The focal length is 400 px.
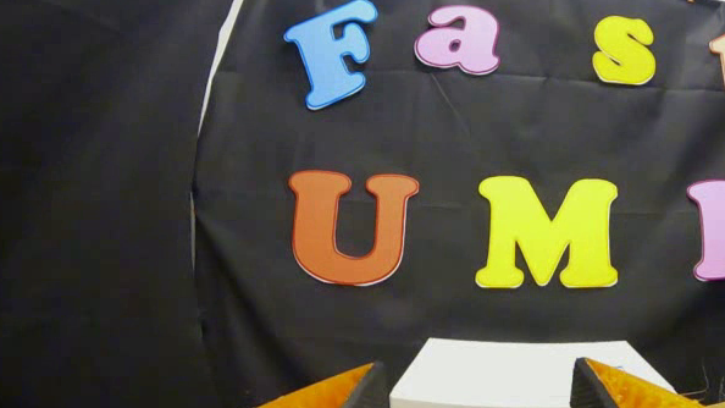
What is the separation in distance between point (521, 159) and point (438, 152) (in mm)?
203

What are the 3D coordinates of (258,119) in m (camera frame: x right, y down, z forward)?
(-0.292, -0.250, 1.012)

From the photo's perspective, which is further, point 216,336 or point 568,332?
point 216,336

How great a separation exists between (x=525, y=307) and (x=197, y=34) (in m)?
1.173

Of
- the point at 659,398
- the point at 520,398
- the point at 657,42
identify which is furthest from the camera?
the point at 657,42

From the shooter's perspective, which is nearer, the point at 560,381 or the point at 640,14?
the point at 560,381

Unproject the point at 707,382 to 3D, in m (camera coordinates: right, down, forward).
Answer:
(0.850, 0.572, 0.624)

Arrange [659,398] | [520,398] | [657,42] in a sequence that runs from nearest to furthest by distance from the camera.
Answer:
[659,398] → [520,398] → [657,42]

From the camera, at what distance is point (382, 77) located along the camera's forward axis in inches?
38.76

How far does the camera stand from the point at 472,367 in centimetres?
57.8

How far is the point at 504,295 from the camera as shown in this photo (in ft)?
2.776

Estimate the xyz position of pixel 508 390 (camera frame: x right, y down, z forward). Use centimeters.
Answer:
(18.9, 30.9, 47.6)

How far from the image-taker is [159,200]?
88.6 cm

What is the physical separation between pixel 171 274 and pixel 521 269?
2.849 ft

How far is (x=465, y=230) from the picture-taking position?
0.888 meters

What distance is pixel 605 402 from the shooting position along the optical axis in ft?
0.293

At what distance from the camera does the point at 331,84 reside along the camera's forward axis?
100.6cm

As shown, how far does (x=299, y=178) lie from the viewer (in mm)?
977

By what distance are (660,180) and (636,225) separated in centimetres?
15.1

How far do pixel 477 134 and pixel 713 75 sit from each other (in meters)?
0.734

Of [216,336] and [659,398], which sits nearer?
[659,398]

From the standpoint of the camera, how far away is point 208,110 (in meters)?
1.005

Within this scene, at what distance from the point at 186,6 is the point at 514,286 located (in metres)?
1.192
